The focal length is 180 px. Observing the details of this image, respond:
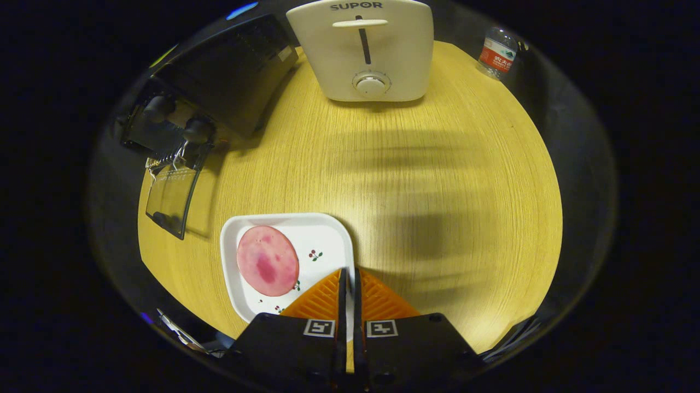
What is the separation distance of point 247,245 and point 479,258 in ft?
0.785

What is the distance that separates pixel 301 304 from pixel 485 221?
0.592 ft

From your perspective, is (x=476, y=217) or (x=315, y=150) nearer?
(x=476, y=217)

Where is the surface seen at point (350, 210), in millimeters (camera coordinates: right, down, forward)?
(-4, 12, 161)

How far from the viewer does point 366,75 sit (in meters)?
0.132

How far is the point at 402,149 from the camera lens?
0.556 feet

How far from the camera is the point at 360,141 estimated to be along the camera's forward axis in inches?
7.00

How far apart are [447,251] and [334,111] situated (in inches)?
8.59

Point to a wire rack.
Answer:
[164,162]

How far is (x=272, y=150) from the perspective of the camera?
7.61 inches

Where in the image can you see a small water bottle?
(496, 53)

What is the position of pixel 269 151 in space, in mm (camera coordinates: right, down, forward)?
(-107, -68, 194)

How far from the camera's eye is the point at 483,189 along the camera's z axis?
5.80 inches

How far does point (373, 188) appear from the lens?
0.164 meters

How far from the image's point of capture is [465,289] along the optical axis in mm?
121

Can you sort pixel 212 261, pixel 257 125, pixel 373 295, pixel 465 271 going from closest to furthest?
pixel 373 295 → pixel 465 271 → pixel 212 261 → pixel 257 125

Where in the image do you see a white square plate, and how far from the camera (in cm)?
[322,234], 15.5 cm

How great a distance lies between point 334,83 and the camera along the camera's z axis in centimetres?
15.0

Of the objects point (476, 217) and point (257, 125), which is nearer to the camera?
point (476, 217)

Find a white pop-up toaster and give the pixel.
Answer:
(367, 49)

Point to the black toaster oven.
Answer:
(229,76)

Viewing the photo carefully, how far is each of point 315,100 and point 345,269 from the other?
240mm
